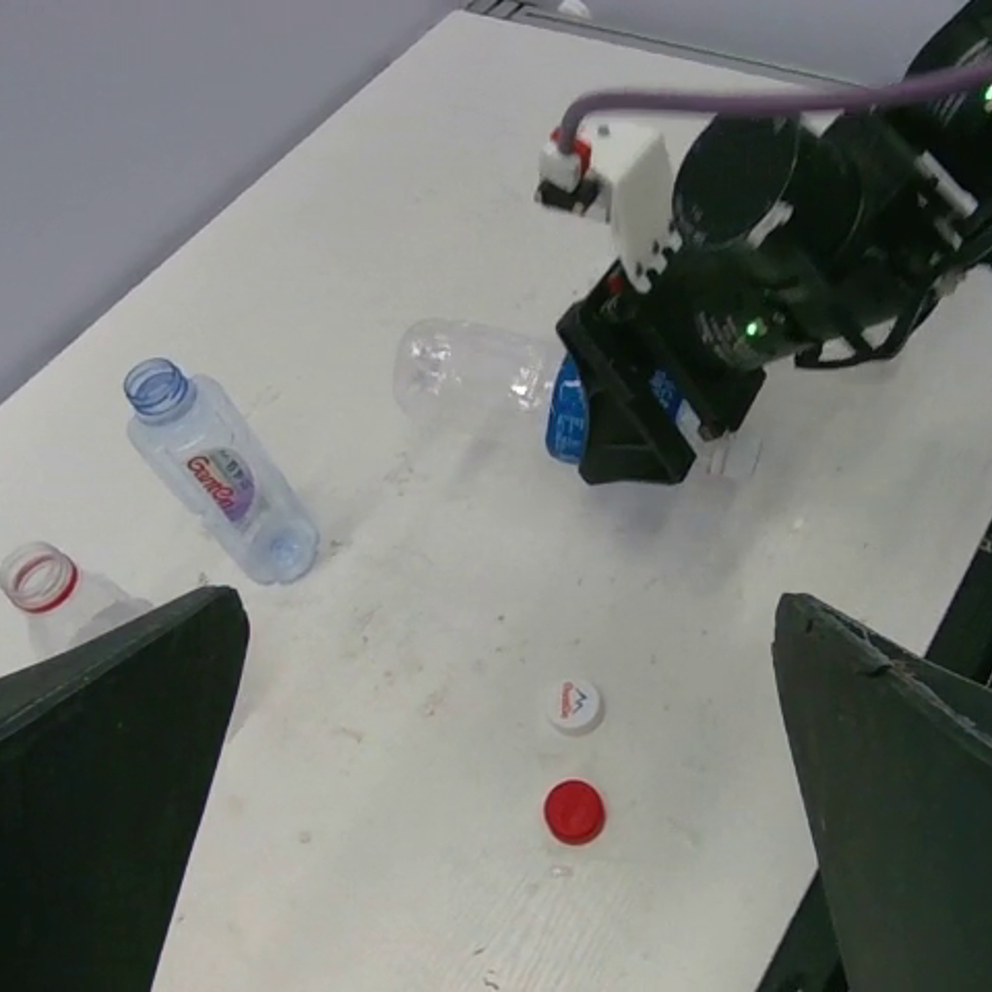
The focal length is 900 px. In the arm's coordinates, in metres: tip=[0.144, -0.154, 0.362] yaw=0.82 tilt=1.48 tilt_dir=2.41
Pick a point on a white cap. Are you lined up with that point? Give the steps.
White cap: pixel (575, 701)
Going straight down, the gripper lands at: (622, 941)
Gap right in the image ≈ -0.022 m
Gap up in the image ≈ 0.122 m
Image right, in the arm's axes = (cos(yaw), sin(yaw)) = (cos(0.82), sin(0.82)) = (0.682, 0.731)
Image up, in the arm's axes = (-sin(yaw), cos(yaw)) = (-0.731, 0.682)
Move = gap right * image right + gap up * image up = -0.022 * (0.682, 0.731) + 0.122 * (-0.731, 0.682) = (-0.104, 0.067) m
Goal = tip + move = (0.144, -0.154) + (-0.104, 0.067) = (0.040, -0.087) m
Distance to move = sqrt((-0.104)^2 + 0.067^2) = 0.124 m
Lined up (within 0.02 m)? 0.124 >= 0.02, so no
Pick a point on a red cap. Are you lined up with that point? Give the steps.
Red cap: pixel (575, 811)
Going straight down, the gripper lands at: (622, 941)
Gap right in the image ≈ -0.022 m
Gap up in the image ≈ 0.062 m
Image right, in the arm's axes = (cos(yaw), sin(yaw)) = (cos(0.82), sin(0.82)) = (0.682, 0.731)
Image up, in the arm's axes = (-sin(yaw), cos(yaw)) = (-0.731, 0.682)
Move = gap right * image right + gap up * image up = -0.022 * (0.682, 0.731) + 0.062 * (-0.731, 0.682) = (-0.060, 0.026) m
Goal = tip + move = (0.144, -0.154) + (-0.060, 0.026) = (0.084, -0.128) m
Distance to move = sqrt((-0.060)^2 + 0.026^2) = 0.065 m
Lined up (within 0.02 m)? 0.065 >= 0.02, so no
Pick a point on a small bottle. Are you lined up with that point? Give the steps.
Small bottle: pixel (525, 383)
Going straight down, the gripper lands at: (622, 941)
Gap right in the image ≈ -0.048 m
Gap up in the image ≈ 0.324 m
Image right, in the arm's axes = (cos(yaw), sin(yaw)) = (cos(0.82), sin(0.82)) = (0.682, 0.731)
Image up, in the arm's axes = (-sin(yaw), cos(yaw)) = (-0.731, 0.682)
Move = gap right * image right + gap up * image up = -0.048 * (0.682, 0.731) + 0.324 * (-0.731, 0.682) = (-0.270, 0.186) m
Goal = tip + move = (0.144, -0.154) + (-0.270, 0.186) = (-0.126, 0.032) m
Distance to move = sqrt((-0.270)^2 + 0.186^2) = 0.328 m
Lined up (within 0.02 m)? 0.328 >= 0.02, so no
